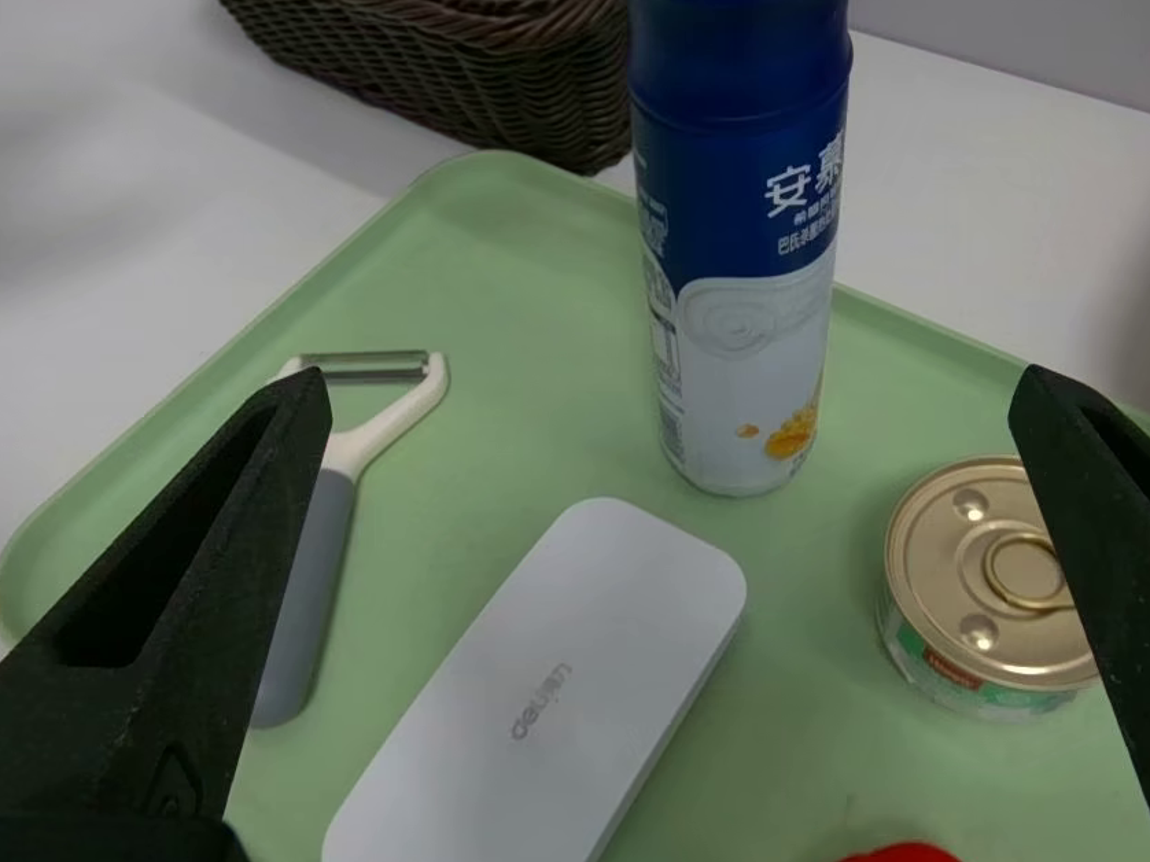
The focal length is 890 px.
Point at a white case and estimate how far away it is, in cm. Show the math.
Pixel: (476, 821)
Edges: (438, 669), (636, 793)
Size in pixels = √((636 - 438)² + (793 - 669)²) = 234 px
Actual size ≈ 6.1 cm
Depth = focal length · actual size / size in pixels = 890 · 6.1 / 234 = 23.2 cm
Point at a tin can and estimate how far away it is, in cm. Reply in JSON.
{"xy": [976, 615], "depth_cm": 22.5}
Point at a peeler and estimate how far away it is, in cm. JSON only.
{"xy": [415, 368], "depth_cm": 33.6}
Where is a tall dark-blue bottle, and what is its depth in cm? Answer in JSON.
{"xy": [738, 73], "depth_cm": 16.9}
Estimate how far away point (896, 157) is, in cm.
37.9
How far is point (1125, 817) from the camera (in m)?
0.226
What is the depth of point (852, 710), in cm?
24.9
